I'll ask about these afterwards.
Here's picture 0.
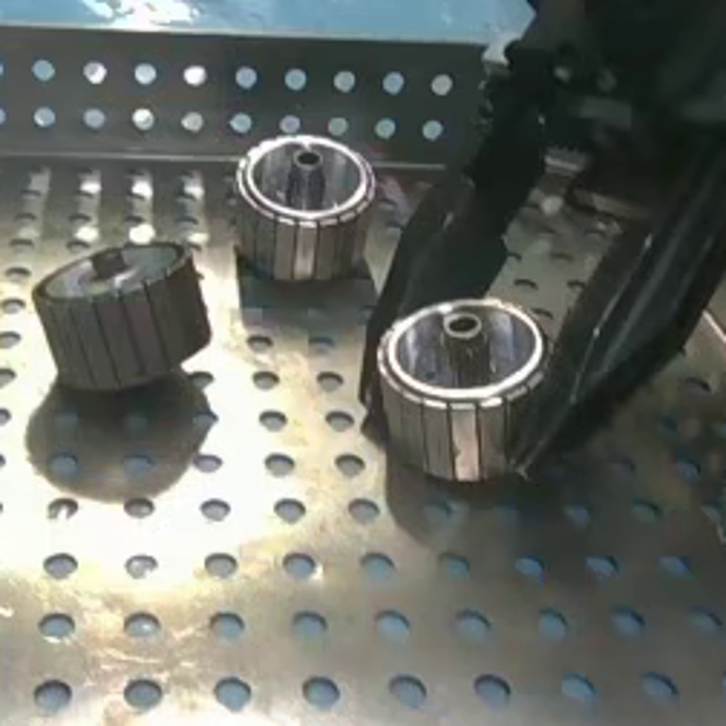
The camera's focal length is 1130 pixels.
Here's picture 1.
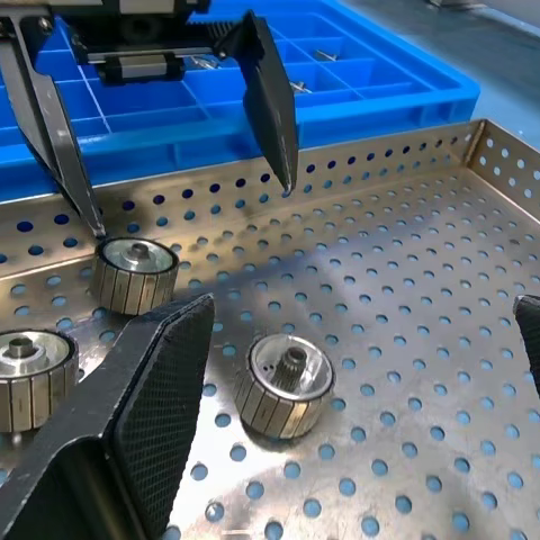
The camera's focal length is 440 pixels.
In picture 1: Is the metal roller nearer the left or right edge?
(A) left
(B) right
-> A
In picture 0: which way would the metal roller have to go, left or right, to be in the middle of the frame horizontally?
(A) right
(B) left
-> A
